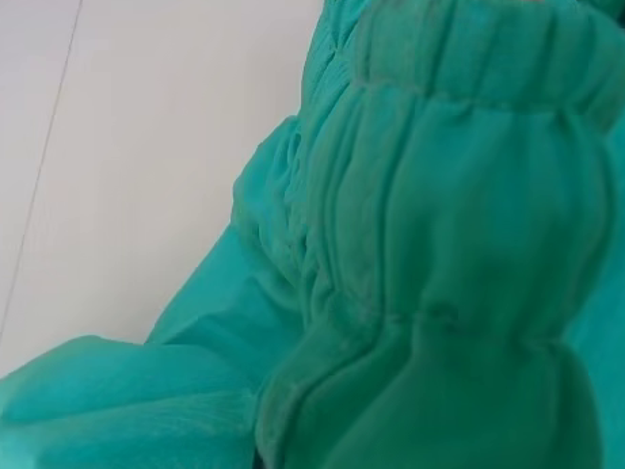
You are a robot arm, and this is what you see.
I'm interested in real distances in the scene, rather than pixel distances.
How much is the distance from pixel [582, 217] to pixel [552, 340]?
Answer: 18 millimetres
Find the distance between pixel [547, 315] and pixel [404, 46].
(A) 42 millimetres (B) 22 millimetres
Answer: (A)
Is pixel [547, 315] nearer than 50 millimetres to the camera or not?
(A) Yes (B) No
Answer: (B)
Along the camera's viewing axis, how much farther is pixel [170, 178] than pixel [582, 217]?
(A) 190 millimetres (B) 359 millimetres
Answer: (A)
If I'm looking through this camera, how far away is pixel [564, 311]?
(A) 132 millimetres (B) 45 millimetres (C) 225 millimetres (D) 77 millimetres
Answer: (D)
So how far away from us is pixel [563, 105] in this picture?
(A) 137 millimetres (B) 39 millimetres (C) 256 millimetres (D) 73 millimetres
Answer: (D)
